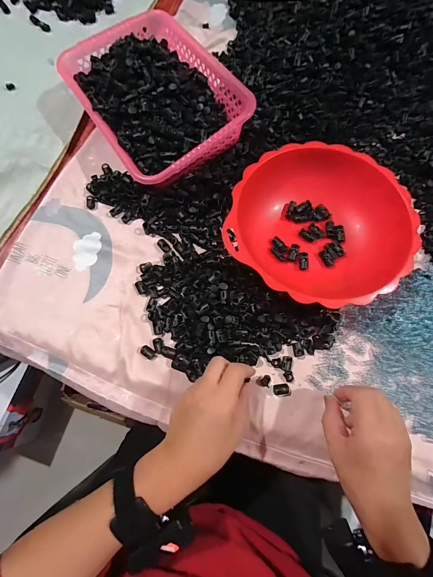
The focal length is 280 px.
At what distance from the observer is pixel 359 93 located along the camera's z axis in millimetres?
504

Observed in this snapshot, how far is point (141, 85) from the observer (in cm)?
42.4

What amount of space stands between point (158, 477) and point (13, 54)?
798mm

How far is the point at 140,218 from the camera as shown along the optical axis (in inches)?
18.05

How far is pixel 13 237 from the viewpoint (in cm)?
43.5

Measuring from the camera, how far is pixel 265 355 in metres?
0.385

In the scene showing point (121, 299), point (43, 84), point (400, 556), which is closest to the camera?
point (400, 556)

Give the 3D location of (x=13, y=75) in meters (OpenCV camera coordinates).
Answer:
(-0.399, -0.417, 0.544)

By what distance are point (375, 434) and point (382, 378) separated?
0.119 meters

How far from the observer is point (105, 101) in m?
0.432

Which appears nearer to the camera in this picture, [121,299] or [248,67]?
[121,299]

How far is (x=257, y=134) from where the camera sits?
1.603 ft

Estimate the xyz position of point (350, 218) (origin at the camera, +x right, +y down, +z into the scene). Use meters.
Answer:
(0.207, -0.108, 0.442)

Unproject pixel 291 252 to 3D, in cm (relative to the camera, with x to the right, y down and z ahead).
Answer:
(11.5, -5.5, 43.5)

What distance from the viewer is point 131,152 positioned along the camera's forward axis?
41.3 cm

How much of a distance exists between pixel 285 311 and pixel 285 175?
211 millimetres

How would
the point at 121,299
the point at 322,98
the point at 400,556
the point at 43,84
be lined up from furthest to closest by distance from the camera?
the point at 43,84
the point at 322,98
the point at 121,299
the point at 400,556

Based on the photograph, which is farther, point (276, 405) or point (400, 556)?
point (276, 405)

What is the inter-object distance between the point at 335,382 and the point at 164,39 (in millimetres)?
646

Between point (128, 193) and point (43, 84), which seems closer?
point (128, 193)

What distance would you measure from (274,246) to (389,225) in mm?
161

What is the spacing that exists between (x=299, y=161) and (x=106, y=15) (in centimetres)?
56.5

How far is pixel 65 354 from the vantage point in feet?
1.273
